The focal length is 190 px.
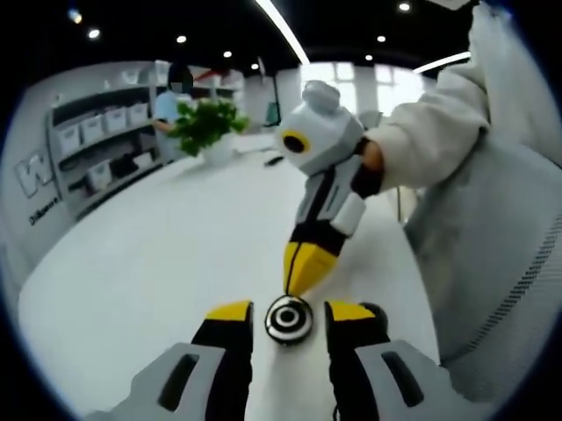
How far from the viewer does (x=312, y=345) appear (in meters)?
0.134

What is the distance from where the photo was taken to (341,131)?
143 mm

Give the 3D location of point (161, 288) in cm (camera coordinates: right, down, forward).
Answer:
(-16.6, 9.9, 19.6)

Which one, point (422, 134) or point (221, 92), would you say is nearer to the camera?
point (422, 134)

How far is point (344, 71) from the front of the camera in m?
3.629

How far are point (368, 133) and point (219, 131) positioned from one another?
2.099 ft

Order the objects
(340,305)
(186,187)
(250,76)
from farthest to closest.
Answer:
(250,76) > (186,187) > (340,305)

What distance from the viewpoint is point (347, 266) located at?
0.211 meters

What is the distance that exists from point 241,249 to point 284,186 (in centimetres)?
23.0

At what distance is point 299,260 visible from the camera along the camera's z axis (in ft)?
0.486

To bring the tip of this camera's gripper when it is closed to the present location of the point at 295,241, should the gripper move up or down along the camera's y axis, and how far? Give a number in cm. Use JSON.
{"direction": "up", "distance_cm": 3.4}

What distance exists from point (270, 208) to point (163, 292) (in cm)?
24.1

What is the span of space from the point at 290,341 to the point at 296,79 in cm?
537.7

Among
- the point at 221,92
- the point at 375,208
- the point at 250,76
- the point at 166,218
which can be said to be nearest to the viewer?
the point at 375,208

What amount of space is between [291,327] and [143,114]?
8.227 ft

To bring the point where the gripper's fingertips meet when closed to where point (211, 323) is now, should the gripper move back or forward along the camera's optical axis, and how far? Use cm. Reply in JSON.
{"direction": "back", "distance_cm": 3.6}

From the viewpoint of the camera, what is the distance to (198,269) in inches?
8.97

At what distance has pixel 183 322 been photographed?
0.156 metres

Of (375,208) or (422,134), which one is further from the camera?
(375,208)

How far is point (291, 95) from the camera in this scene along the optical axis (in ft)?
13.839

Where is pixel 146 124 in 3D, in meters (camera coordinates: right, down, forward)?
(-1.648, -1.084, 1.558)

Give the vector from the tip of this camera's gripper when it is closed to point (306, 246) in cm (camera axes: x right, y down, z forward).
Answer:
(1.4, -3.4, 3.3)

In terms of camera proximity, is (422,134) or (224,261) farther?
(224,261)

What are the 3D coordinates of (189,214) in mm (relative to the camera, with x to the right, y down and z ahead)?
(-213, -2, 377)

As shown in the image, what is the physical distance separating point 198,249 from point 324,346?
227 mm

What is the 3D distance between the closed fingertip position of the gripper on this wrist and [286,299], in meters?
0.048

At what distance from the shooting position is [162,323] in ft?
0.496
